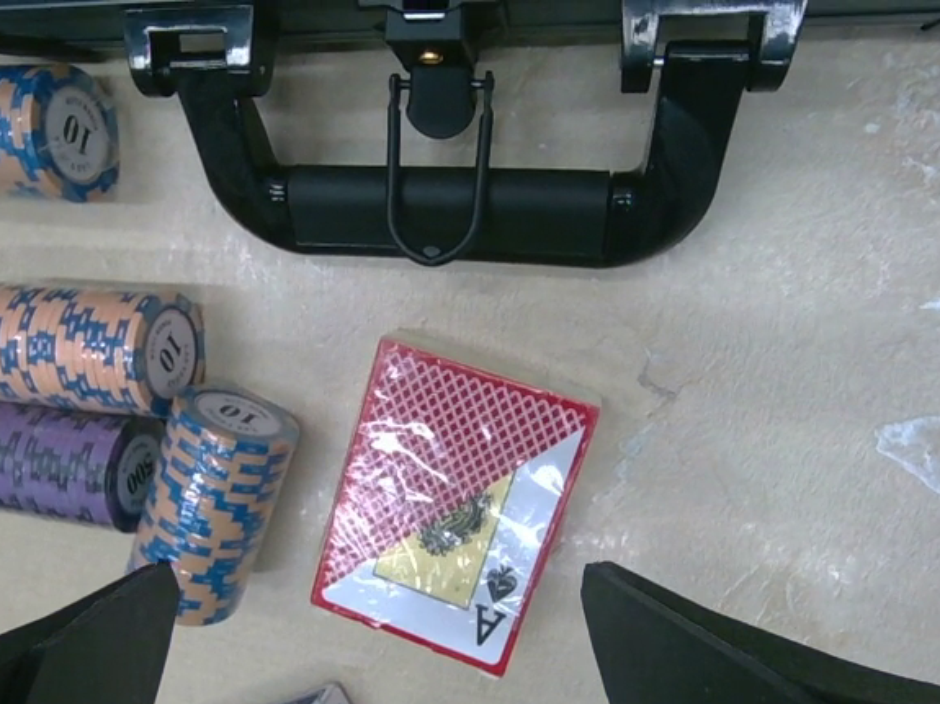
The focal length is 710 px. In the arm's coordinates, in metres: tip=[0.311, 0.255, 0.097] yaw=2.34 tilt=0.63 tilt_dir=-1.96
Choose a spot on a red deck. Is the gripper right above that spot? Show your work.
Red deck: at (453, 499)
Where the gripper would land: (442, 487)
Offset right in the image ≈ 0.003 m
Offset up in the image ≈ -0.003 m
Image right, in the arm's axes = (cos(yaw), sin(yaw)) = (cos(2.34), sin(2.34)) = (-0.696, 0.718)
Image up, in the arm's axes = (-sin(yaw), cos(yaw)) = (-0.718, -0.696)
Move = offset right × image right + offset up × image up = 0.003 × (-0.696, 0.718) + (-0.003) × (-0.718, -0.696) = (0.000, 0.004) m
Target = tip + move = (0.311, 0.255) + (0.000, 0.004) = (0.311, 0.259) m
Distance to move = √(0.000² + 0.004²) = 0.004 m
Lined up (within 0.02 m)? 0.004 < 0.02, so yes
